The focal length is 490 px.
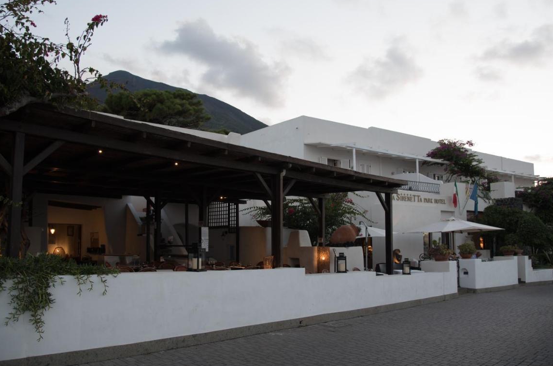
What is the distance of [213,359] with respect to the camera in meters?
7.30

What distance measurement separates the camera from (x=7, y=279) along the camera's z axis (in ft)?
20.1

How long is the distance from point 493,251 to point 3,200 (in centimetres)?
2323

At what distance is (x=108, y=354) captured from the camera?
7005mm

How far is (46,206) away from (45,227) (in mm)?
680

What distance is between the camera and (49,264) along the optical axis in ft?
21.7

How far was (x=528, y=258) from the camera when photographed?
20852 millimetres

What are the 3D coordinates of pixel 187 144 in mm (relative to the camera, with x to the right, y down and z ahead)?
(-1583, -690, 8730)

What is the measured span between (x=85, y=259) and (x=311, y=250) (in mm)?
8441

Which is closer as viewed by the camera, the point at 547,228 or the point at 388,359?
the point at 388,359

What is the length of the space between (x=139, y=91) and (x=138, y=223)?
41.0 feet

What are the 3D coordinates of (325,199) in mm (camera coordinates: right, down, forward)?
(1859, 633, 18844)

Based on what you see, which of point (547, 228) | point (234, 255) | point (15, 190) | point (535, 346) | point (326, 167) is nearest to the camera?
point (15, 190)

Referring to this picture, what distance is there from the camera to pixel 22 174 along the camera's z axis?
6892mm

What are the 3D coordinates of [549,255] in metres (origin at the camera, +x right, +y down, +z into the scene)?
(13.15, 3.47, 23.86)

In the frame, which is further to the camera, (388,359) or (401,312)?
(401,312)

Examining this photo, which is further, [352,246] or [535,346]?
[352,246]

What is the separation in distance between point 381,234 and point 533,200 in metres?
15.0

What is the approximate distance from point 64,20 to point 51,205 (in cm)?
1234

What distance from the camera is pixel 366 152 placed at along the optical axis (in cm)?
2506

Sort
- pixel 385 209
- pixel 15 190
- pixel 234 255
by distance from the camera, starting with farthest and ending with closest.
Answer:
pixel 234 255
pixel 385 209
pixel 15 190

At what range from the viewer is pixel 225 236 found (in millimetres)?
19033

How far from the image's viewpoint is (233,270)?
8971 mm
